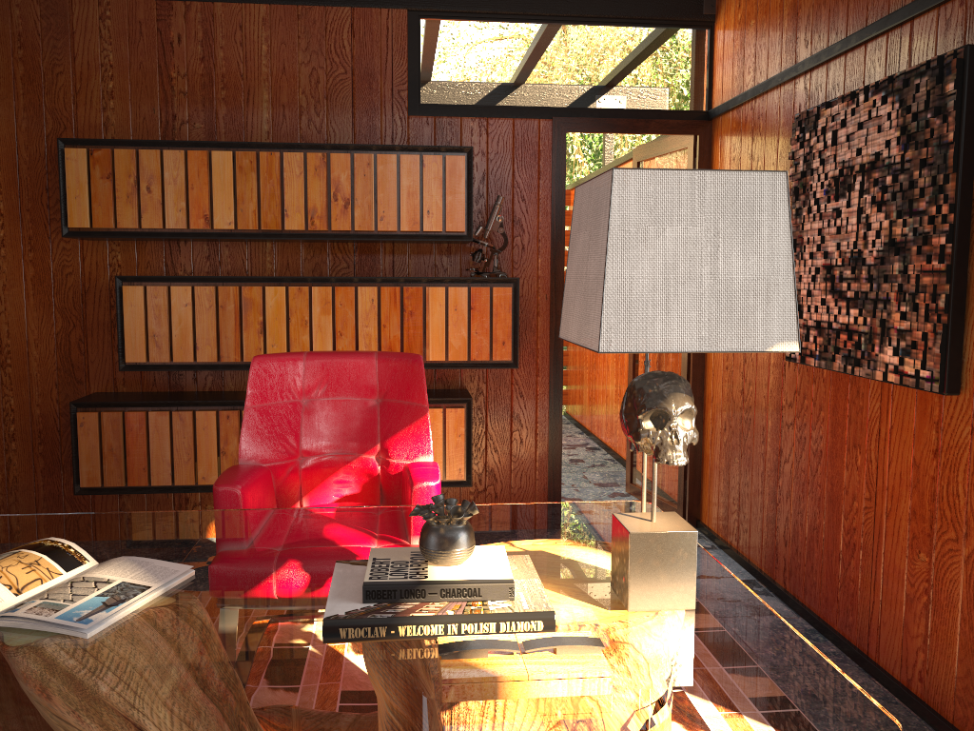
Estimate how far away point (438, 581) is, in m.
1.464
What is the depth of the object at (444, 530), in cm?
148.6
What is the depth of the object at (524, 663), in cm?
121.1
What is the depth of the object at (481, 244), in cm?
365.0
